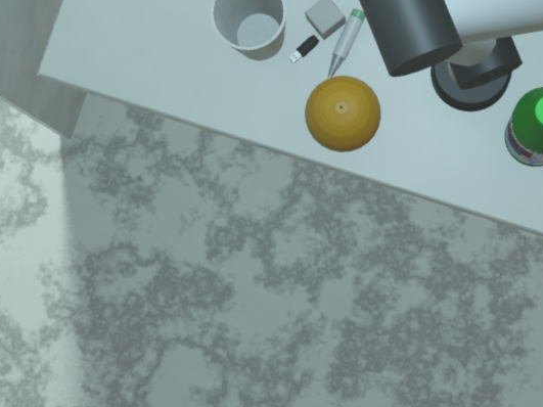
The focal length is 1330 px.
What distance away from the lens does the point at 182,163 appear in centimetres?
215.4

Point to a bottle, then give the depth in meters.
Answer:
[541, 126], 1.284 meters

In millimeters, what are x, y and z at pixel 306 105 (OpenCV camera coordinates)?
(37, -104, 1406)

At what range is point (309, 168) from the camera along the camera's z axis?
2.132 meters

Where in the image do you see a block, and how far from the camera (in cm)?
[325,17], 143.0 cm

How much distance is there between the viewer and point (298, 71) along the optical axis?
145.9 cm

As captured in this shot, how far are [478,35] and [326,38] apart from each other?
1.093 ft

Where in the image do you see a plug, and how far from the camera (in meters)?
[305, 48], 1.449 meters

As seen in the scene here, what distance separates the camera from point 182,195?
7.048ft

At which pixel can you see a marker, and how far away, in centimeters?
(346,40), 144.1 centimeters

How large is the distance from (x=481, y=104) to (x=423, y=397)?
0.788 metres

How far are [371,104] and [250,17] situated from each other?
184 millimetres

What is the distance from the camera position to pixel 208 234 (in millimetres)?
2137

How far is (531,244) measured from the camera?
2083 mm

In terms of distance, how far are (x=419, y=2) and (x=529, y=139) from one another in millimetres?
285

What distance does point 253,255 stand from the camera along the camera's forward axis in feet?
6.976

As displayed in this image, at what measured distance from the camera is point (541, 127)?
4.217ft

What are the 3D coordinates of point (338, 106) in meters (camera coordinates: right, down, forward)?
(0.070, -0.100, 1.374)
